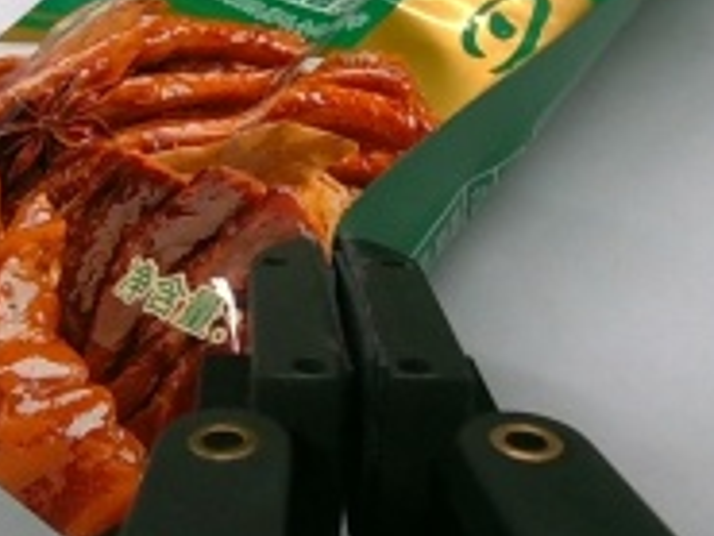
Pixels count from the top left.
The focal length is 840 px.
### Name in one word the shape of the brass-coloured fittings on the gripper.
Rings

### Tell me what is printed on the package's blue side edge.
The package's side edge is green, not blue, and the faint pale marking on it is too blurry to read.

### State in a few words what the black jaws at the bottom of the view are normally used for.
Gripping and holding objects

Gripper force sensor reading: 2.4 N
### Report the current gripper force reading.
The gripper force sensor reads 2.4 N.

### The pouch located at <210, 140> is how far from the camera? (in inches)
5.6 inches

